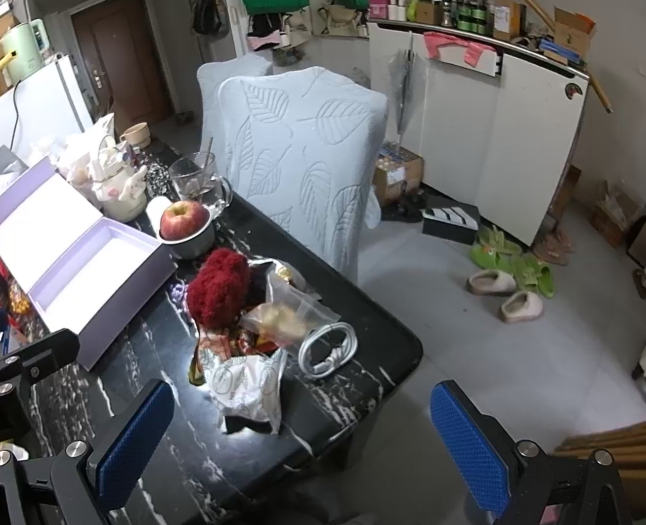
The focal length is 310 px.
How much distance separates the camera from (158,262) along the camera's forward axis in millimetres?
430

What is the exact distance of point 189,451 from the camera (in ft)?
0.897

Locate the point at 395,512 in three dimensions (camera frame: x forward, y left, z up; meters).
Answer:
(0.719, -0.244, -0.762)

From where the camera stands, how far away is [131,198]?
0.539 m

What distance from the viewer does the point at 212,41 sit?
6.492 feet

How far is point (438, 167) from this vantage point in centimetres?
163.6

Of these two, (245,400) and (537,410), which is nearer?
(245,400)

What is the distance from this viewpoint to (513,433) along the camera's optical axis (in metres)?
0.849

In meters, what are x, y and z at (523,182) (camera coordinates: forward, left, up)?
(1.270, -0.988, 0.413)

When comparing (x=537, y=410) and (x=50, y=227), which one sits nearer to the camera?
(x=50, y=227)

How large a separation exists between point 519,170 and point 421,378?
107.9cm

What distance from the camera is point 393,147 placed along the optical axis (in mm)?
1765

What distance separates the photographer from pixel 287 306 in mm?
330

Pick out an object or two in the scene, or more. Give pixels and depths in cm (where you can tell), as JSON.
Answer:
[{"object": "open lilac box", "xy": [96, 278], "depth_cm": 46.2}, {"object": "clear bag", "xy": [289, 314]}, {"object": "coiled white cable", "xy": [329, 347]}, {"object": "white printed packet", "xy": [248, 385], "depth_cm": 28.3}]

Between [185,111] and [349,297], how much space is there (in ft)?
12.792

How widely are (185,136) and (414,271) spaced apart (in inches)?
105.92

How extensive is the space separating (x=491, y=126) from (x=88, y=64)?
13.292 ft
